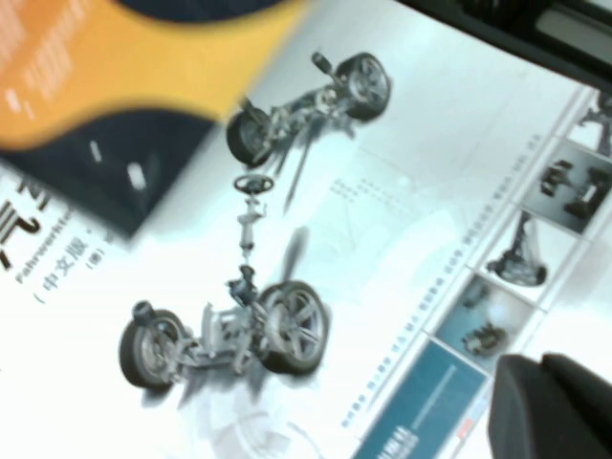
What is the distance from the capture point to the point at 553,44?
0.296m

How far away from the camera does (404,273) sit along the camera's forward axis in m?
0.195

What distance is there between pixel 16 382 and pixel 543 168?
0.201 metres

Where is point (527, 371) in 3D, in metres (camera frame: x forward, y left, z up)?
(0.105, -0.040, -0.023)

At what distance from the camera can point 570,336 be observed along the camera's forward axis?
0.177 meters

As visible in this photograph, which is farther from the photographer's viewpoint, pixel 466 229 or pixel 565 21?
pixel 565 21

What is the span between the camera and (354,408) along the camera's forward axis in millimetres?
188

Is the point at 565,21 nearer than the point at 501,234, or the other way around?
the point at 501,234

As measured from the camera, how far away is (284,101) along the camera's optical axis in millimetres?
221

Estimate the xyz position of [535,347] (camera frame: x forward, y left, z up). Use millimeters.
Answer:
(179, -71, -32)

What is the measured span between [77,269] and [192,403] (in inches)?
2.73

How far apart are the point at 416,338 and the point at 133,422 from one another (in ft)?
0.333

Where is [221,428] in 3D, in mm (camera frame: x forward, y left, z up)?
(195, 28, -63)

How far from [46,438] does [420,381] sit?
0.133 meters

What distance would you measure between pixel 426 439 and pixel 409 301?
4.3cm

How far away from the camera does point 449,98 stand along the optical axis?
0.680 feet

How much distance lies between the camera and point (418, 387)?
0.185 m

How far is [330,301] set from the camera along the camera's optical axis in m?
0.199

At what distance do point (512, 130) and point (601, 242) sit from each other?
4.7cm

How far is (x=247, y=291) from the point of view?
206 mm
